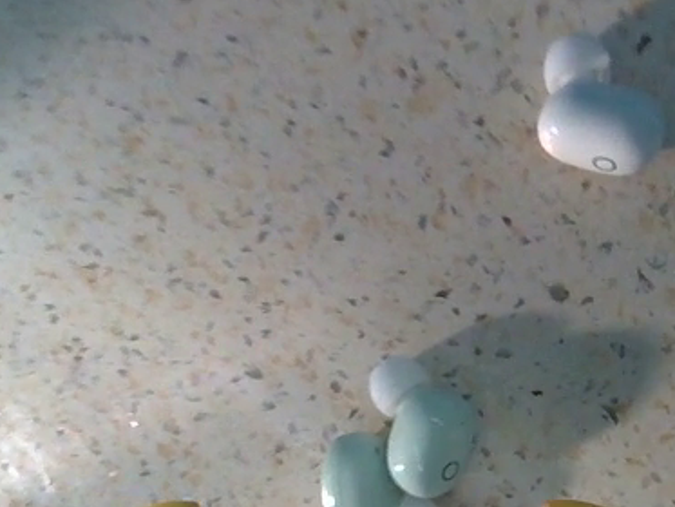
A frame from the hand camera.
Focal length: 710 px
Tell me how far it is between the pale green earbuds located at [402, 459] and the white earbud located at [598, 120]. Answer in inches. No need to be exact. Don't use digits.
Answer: Three inches
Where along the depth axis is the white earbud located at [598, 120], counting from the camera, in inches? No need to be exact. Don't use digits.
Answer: Five inches
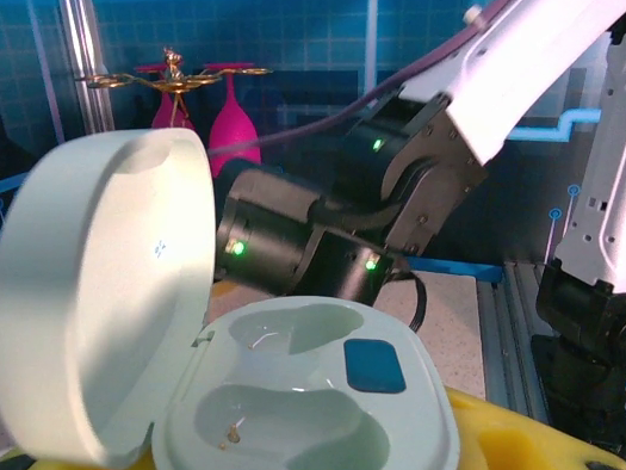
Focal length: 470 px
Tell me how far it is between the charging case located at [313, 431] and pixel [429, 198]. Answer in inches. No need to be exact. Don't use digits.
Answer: Eight inches
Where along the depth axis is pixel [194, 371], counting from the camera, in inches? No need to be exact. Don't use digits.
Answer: Three inches
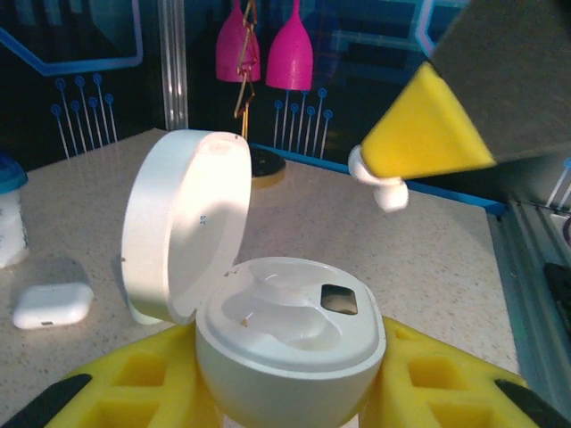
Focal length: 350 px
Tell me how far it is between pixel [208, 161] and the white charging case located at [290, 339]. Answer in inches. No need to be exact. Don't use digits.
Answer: Two inches
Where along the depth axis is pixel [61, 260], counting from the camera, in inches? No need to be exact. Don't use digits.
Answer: Fifteen inches
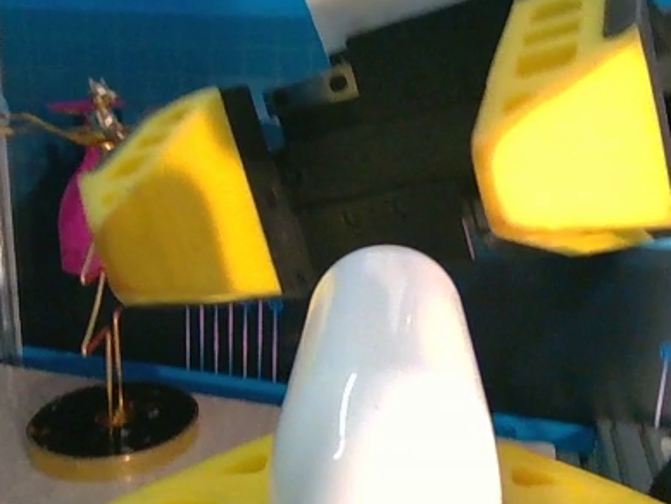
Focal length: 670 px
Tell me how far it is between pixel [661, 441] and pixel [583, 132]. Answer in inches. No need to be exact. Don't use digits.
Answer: Twenty-six inches
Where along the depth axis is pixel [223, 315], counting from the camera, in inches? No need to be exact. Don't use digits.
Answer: Thirty-two inches
